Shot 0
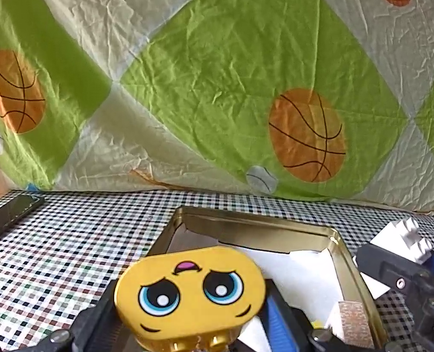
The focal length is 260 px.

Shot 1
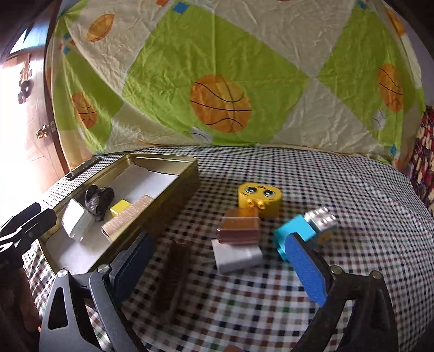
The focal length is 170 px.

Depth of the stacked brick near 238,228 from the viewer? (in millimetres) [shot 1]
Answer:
roughly 159 mm
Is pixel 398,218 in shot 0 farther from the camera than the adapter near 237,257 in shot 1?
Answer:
yes
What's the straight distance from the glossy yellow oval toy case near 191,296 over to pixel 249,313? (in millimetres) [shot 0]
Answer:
roughly 24 mm
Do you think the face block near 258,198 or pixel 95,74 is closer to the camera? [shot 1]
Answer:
the face block near 258,198
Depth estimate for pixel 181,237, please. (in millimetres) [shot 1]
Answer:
roughly 207 mm
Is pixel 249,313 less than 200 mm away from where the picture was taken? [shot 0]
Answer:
yes
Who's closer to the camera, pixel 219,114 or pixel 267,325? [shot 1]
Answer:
pixel 267,325
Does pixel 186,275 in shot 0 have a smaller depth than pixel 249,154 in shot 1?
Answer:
yes
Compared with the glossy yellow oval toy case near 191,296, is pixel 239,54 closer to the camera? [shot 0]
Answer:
no
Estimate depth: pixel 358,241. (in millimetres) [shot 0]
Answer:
roughly 367 mm
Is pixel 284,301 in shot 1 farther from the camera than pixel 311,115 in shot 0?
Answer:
no
